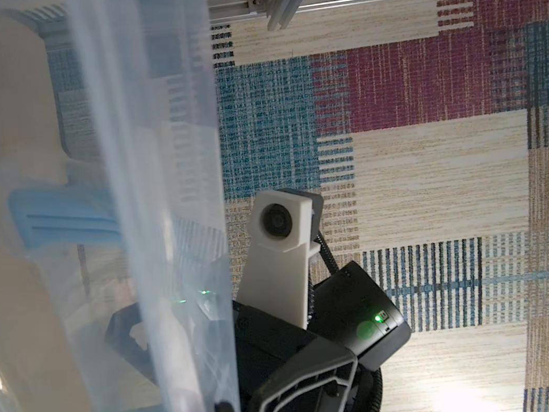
the point at <310, 144> distance from lens: 25.9 in
range the point at <464, 79> to the point at <386, 338>: 21.6 in
the point at <464, 79> z-depth: 27.6 in
measured depth of the point at <386, 338>: 12.0 in
the point at <523, 233> distance from viewpoint: 29.6 in
the point at <523, 280> depth value: 30.0 in
camera depth of the point at <497, 265>: 29.5 in
